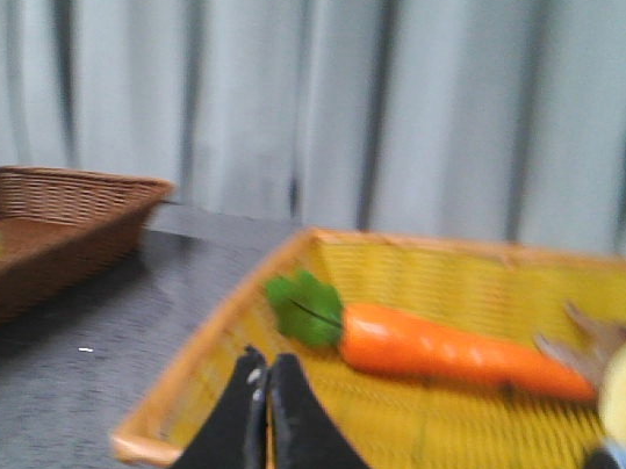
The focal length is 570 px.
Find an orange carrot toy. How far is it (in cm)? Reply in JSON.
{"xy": [380, 339], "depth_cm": 34.5}
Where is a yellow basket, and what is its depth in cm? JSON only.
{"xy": [483, 457], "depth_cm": 28.8}
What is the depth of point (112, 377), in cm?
36.7
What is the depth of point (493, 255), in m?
0.413
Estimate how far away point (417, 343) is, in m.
0.339
